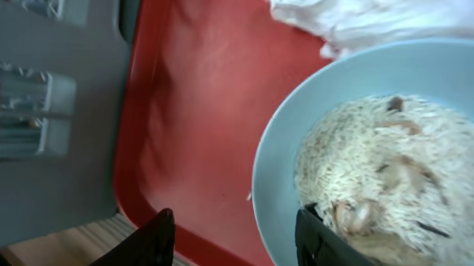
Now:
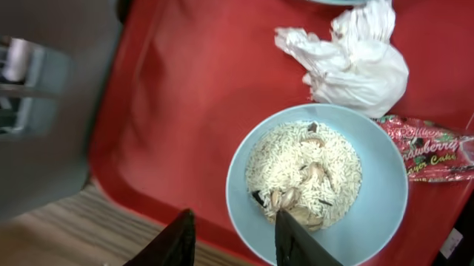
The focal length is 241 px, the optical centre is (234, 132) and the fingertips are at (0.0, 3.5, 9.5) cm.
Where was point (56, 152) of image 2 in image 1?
[80, 173]
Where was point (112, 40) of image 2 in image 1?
[123, 62]
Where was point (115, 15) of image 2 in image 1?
[122, 37]
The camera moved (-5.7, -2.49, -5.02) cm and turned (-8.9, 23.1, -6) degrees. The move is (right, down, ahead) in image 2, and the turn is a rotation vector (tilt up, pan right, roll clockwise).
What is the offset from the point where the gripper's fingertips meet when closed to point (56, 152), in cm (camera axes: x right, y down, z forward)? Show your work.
In image 1: (80, 173)
Lens distortion: small
With the camera's turn undone = (80, 173) rotated by (8.9, -23.1, 6) degrees = (-119, 115)
Shift in x = -119 - 56 = -175 px
Pixels from centre = -119 - 234 = -353 px
Depth = (focal length * move right - pixels from centre * move ahead) / shift = (241 * (-5.7) - (-353) * (-5.02)) / (-175) = (-1373.7 - 1772.06) / (-175) = -3145.76 / (-175) = 18.0 cm
Right of the camera ≈ -13.5 cm
Down from the camera ≈ 1.5 cm
Offset = (right, down, depth) - fingertips = (-13.5, 1.5, 18.0) - (0.0, 3.5, 9.5) = (-13.5, -2.0, 8.5) cm
Between the fingers? no
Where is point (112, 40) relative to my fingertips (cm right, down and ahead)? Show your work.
In image 1: (123, 62)
Lens distortion: small
With the camera's turn undone = (123, 62) rotated by (8.9, -23.1, 6) degrees = (-34, -39)
Shift in x = -34 - 112 = -146 px
Pixels from centre = -34 - 234 = -268 px
Depth = (focal length * move right - pixels from centre * move ahead) / shift = (241 * (-5.7) - (-268) * (-5.02)) / (-146) = (-1373.7 - 1345.36) / (-146) = -2719.06 / (-146) = 18.6 cm
Right of the camera = (x - centre x) * depth / focal length = (112 - 234) * 18.6 / 241 = -9.4 cm
Down from the camera = (y - centre y) * depth / focal length = (40 - 132) * 18.6 / 241 = -7.1 cm
Offset = (right, down, depth) - fingertips = (-9.4, -7.1, 18.6) - (0.0, 3.5, 9.5) = (-9.4, -10.6, 9.1) cm
Between the fingers? no
